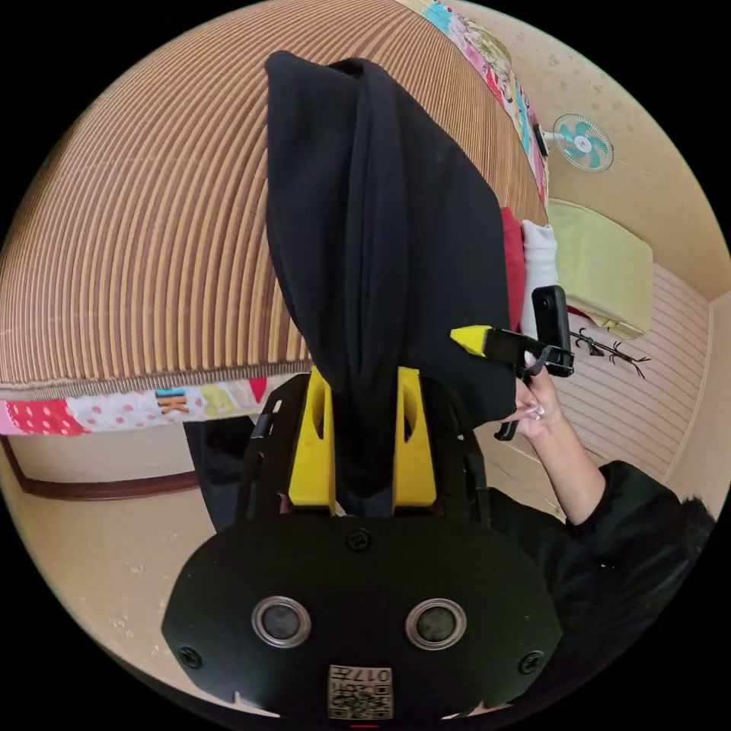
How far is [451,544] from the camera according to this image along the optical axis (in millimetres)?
44

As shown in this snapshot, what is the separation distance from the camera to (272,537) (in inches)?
1.74

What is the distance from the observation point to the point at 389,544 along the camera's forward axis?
0.044 metres

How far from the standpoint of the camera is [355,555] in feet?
0.138

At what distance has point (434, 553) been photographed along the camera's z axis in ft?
0.137

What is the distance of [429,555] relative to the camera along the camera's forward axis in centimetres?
4.2
